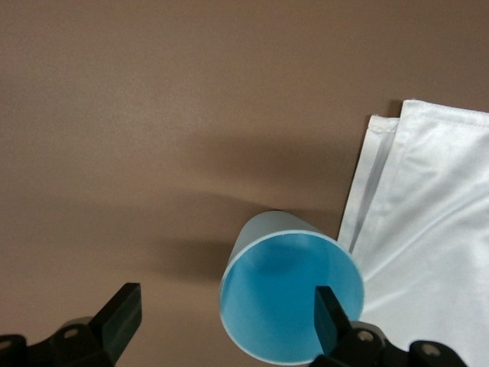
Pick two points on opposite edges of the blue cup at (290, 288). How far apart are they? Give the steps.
True span ≈ 8.6 cm
Edges: (247, 353), (325, 236)
Apparent span = √((325 − 247)² + (353 − 236)²) = 141 px
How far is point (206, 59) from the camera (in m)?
0.21
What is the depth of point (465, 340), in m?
0.25
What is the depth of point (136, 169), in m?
0.22
